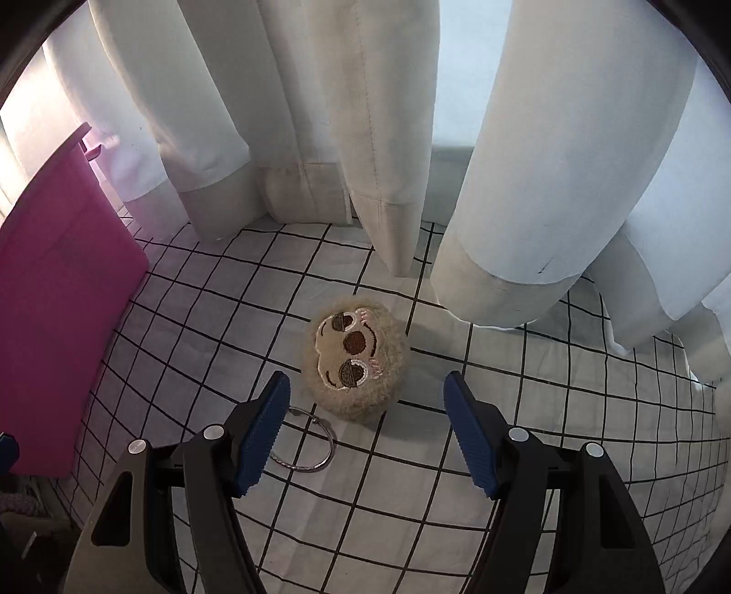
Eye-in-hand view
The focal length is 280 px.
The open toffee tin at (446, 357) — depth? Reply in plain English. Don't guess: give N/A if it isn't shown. N/A
I want to know how far point (437, 171) is from point (209, 168). Reply in plain English. Going straight from point (437, 171) to point (209, 168) covers 19.5 centimetres.
Next: the black-grid white cloth at (411, 503) or point (534, 395), which is closer to the camera? Reply in plain English. Don't guess: give N/A if it isn't shown. In this photo, of the black-grid white cloth at (411, 503) and point (534, 395), the one closer to the camera is the black-grid white cloth at (411, 503).
